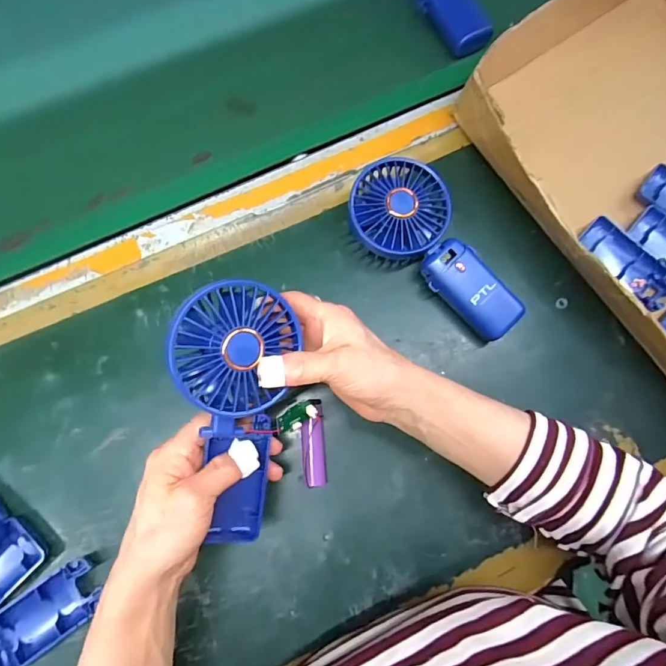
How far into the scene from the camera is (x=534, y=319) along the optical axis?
406 millimetres

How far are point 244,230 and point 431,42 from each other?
29.3 centimetres

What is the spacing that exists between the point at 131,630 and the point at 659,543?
32.6 centimetres

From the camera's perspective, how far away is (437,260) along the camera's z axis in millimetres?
380

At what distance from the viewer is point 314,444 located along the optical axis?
0.364 m

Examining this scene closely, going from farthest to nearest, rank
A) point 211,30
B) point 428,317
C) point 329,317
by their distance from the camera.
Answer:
point 211,30, point 428,317, point 329,317

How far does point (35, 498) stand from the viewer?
0.368 metres

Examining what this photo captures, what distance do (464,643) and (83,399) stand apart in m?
0.337

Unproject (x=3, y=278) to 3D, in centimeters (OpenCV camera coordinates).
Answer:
(-30.2, -5.0, 40.5)

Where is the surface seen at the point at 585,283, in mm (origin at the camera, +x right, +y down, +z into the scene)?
(234, -46, 406)

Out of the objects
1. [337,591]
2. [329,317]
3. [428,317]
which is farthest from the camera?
[428,317]

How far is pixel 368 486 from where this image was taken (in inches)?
14.55

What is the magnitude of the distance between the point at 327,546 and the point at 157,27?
1.873 feet

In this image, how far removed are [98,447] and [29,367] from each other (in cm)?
9.4

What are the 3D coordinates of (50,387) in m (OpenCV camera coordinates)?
(-0.243, 0.047, 0.380)

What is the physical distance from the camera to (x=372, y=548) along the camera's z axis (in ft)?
1.181

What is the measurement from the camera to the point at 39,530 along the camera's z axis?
0.362 meters

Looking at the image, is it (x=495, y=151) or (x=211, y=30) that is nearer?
(x=495, y=151)

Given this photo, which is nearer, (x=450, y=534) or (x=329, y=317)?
(x=329, y=317)

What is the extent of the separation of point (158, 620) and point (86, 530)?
12.7 cm

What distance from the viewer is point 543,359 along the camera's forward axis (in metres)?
0.402

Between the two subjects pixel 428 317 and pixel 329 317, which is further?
pixel 428 317

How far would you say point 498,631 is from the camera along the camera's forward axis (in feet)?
0.809
